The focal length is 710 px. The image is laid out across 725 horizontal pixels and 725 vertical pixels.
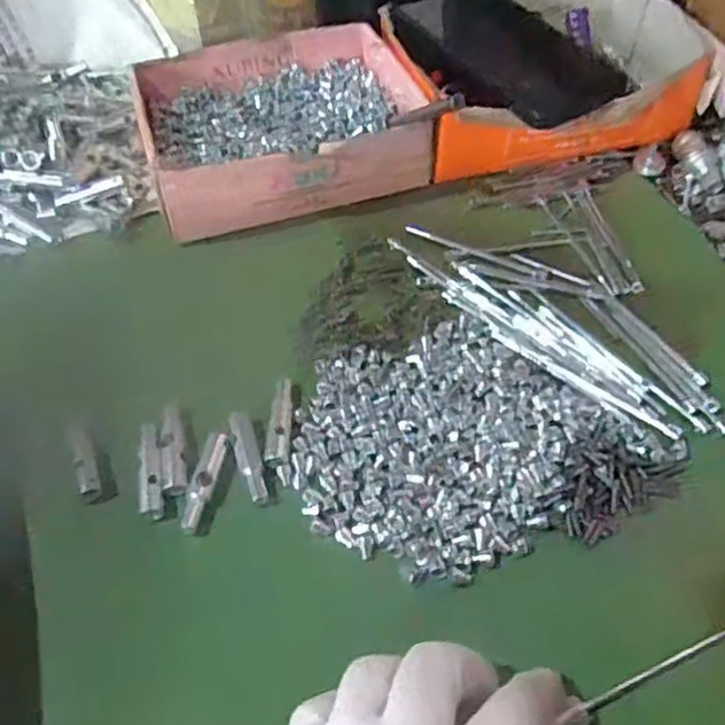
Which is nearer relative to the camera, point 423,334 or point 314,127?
point 423,334

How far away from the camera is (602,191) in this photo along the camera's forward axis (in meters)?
0.470

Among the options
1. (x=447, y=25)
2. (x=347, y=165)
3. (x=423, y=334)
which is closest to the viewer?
(x=423, y=334)

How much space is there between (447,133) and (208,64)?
0.186 meters

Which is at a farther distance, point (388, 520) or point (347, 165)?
point (347, 165)

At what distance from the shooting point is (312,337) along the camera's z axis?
0.395 m

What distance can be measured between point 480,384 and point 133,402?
20.0cm

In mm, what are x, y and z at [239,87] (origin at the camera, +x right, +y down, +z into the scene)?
(-90, -200, 517)

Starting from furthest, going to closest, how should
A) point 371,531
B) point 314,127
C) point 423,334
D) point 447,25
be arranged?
point 447,25, point 314,127, point 423,334, point 371,531

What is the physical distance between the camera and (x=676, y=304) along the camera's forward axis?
40.2cm

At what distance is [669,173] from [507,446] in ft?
0.835

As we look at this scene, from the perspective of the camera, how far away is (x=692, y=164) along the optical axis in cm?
47.9

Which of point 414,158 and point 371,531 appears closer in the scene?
point 371,531

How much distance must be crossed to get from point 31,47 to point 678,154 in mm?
506

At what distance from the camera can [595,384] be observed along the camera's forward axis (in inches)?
14.74

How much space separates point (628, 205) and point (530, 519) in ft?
0.767

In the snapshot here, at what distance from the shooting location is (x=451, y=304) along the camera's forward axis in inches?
16.21

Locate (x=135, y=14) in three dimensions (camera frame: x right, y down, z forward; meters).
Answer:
(-0.178, -0.273, 0.558)

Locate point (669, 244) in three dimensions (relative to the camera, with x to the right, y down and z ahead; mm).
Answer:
(185, -71, 430)

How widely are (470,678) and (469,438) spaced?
0.127m

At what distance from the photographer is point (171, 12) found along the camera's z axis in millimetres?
546

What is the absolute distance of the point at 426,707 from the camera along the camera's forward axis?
0.240 m

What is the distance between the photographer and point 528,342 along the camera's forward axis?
0.393 metres
